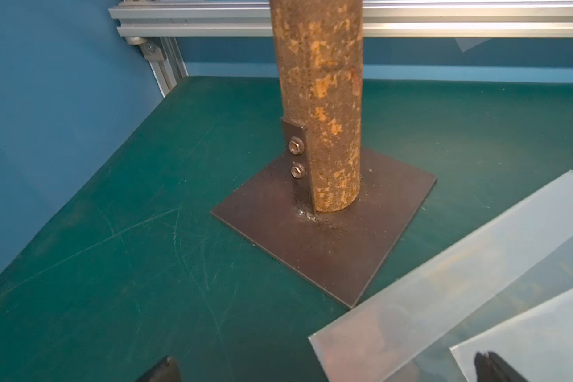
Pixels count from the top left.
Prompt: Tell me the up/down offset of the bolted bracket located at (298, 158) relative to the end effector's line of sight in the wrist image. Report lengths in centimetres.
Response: 1.2 cm up.

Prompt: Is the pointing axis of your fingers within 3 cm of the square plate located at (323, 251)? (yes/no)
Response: no

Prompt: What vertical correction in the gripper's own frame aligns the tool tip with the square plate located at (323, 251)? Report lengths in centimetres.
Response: Shift 4.8 cm down.

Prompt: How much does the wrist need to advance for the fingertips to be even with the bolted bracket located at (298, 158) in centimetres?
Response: The bolted bracket located at (298, 158): 12.6 cm.

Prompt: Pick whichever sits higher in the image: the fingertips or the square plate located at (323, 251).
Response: The square plate located at (323, 251) is higher in the image.

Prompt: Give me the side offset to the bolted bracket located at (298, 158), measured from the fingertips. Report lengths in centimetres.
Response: My estimate is 2.1 cm to the left.

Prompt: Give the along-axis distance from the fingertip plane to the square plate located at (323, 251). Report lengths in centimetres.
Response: 11.0 cm.

